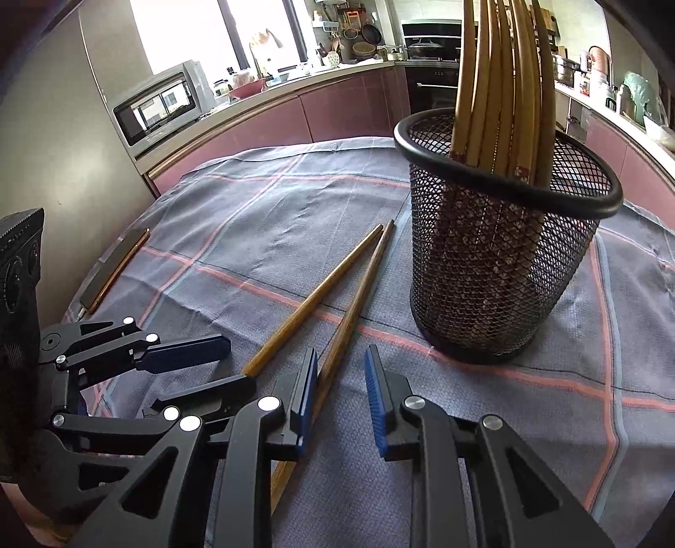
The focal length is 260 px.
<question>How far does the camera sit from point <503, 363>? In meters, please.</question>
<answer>Close to 0.110 meters.</answer>
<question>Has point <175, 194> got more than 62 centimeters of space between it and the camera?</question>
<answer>nope</answer>
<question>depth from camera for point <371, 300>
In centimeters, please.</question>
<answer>I'd estimate 15.5 centimeters.</answer>
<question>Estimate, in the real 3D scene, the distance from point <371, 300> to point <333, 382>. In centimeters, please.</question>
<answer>I get 5.5 centimeters.</answer>
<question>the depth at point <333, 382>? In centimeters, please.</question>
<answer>Roughly 12.7 centimeters.</answer>
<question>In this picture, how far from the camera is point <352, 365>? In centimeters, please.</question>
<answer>It's 13.1 centimeters away.</answer>
